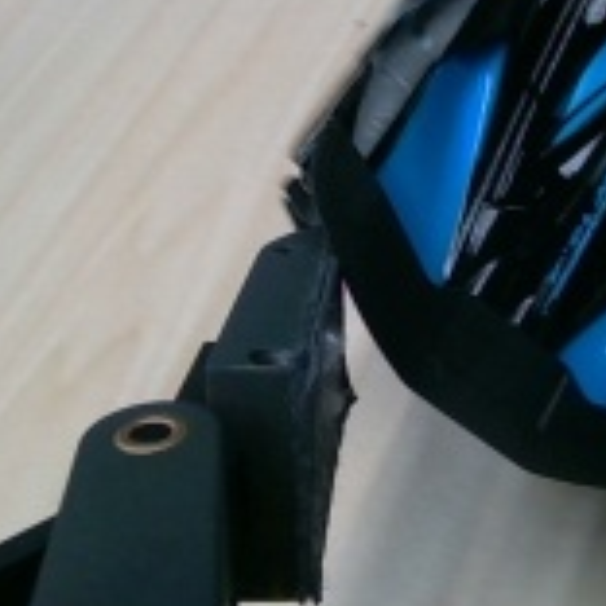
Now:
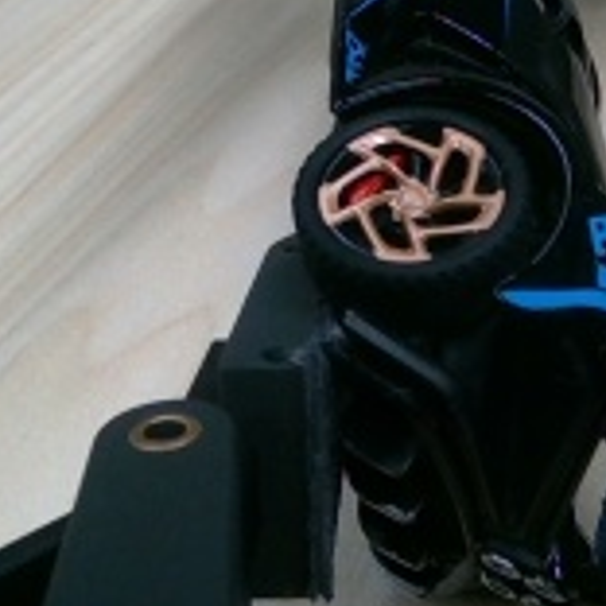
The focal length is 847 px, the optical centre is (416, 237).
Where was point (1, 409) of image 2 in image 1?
[11, 428]
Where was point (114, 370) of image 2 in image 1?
[77, 387]
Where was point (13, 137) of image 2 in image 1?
[27, 226]
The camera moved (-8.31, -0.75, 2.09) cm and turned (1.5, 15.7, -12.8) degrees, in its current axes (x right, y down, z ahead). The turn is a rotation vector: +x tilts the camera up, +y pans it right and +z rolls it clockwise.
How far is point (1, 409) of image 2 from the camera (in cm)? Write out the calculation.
In image 1: (11, 428)
Lens distortion: small
Corrected for the turn = (11, 428) rotated by (-1.5, -15.7, 12.8) degrees = (-375, 349)
Parallax in x = -375 - 1 = -376 px
Pixels from centre = -375 - 416 = -791 px
Depth = (focal length * move right - pixels from centre * move ahead) / parallax = (847 * (-8.31) - (-791) * 2.09) / (-376) = (-7038.57 - (-1653.19)) / (-376) = -5385.38 / (-376) = 14.3 cm
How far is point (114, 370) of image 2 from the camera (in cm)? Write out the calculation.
In image 1: (77, 387)
Lens distortion: small
Corrected for the turn = (77, 387) rotated by (-1.5, -15.7, 12.8) degrees = (-269, 316)
Parallax in x = -269 - 114 = -383 px
Pixels from centre = -269 - 416 = -685 px
Depth = (focal length * move right - pixels from centre * move ahead) / parallax = (847 * (-8.31) - (-685) * 2.09) / (-383) = (-7038.57 - (-1431.65)) / (-383) = -5606.92 / (-383) = 14.6 cm
